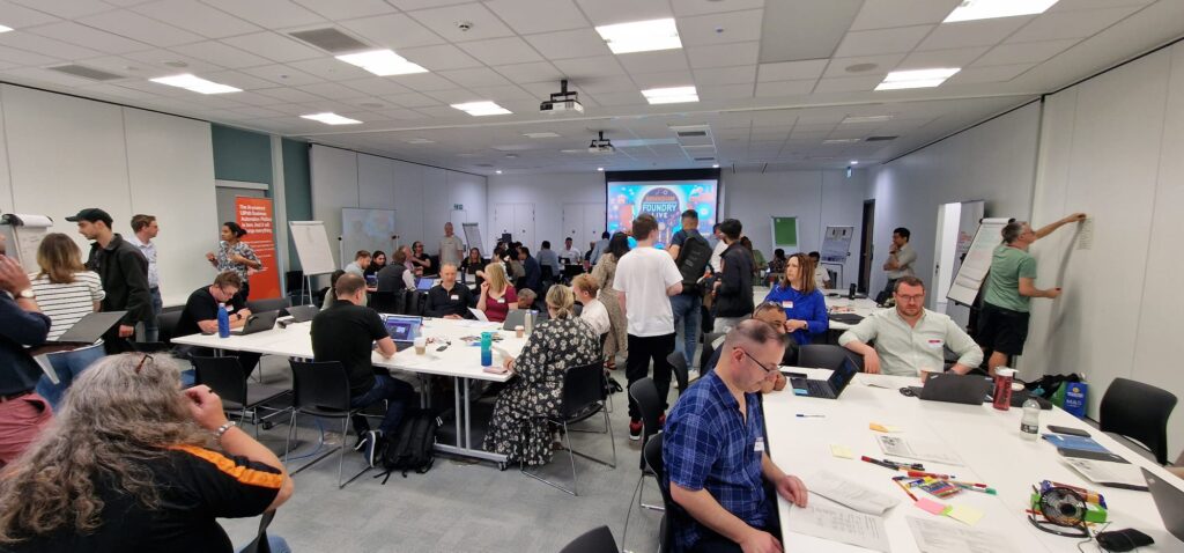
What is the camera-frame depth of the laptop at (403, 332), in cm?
393.9
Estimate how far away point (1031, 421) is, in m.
2.148
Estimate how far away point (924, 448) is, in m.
2.055
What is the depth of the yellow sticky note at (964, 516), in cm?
160.2
